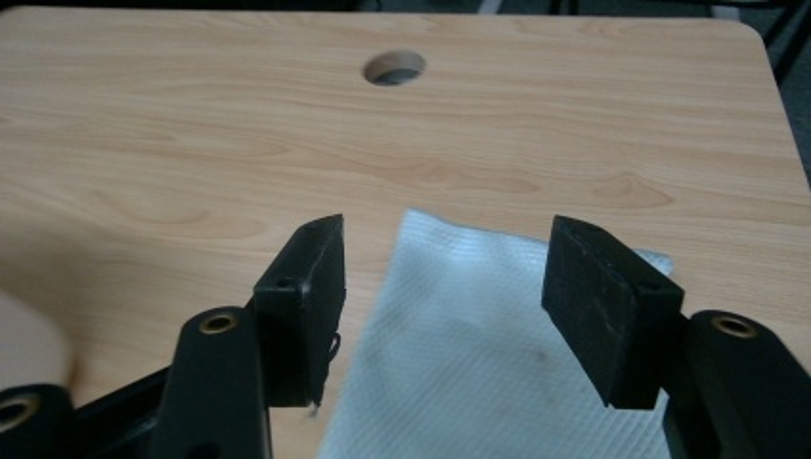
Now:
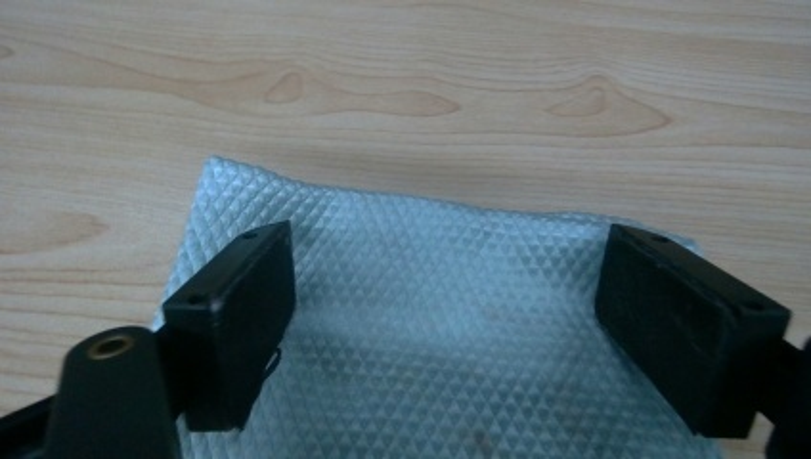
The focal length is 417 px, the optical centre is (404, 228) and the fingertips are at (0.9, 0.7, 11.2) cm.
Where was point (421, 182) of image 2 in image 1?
[512, 227]
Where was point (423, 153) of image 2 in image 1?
[515, 213]
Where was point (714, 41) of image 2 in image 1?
[710, 152]
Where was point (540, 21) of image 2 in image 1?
[592, 138]
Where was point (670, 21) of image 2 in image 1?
[681, 139]
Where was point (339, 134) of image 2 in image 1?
[467, 200]
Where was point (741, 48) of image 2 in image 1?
[728, 158]
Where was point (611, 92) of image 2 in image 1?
[635, 183]
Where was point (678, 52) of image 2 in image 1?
[684, 159]
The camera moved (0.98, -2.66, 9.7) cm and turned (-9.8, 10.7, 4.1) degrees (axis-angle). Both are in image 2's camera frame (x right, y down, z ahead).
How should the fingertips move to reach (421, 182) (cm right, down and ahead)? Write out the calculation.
In image 1: (512, 227)
Lens distortion: small
Corrected for the turn = (512, 227) rotated by (9.8, -10.7, -4.1) degrees = (430, 151)
Parallax in y = 151 - 182 = -31 px
Pixels from centre = 151 - 228 = -77 px
Depth = (focal length * move down - pixels from centre * move ahead) / parallax = (417 * (-2.66) - (-77) * 9.7) / (-31) = (-1109.22 - (-746.9)) / (-31) = -362.32 / (-31) = 11.7 cm
Right of the camera = (x - centre x) * depth / focal length = (421 - 404) * 11.7 / 417 = 0.5 cm
Down from the camera = (y - centre y) * depth / focal length = (182 - 228) * 11.7 / 417 = -1.3 cm
From the fingertips = (right, down, depth) - fingertips = (0.5, -1.3, 11.7) - (0.9, 0.7, 11.2) = (-0.4, -2.0, 0.5) cm
Between the fingers? maybe
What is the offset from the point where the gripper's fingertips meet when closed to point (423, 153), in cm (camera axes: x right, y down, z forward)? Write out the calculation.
In image 1: (515, 213)
Lens distortion: small, but the shift is too small to rely on once the turn is undone
Depth by eye ~ 12.7 cm
Right of the camera = (x - centre x) * depth / focal length = (423 - 404) * 12.7 / 417 = 0.6 cm
Down from the camera = (y - centre y) * depth / focal length = (153 - 228) * 12.7 / 417 = -2.3 cm
From the fingertips = (right, down, depth) - fingertips = (0.6, -2.3, 12.7) - (0.9, 0.7, 11.2) = (-0.3, -3.0, 1.5) cm
Between the fingers? no
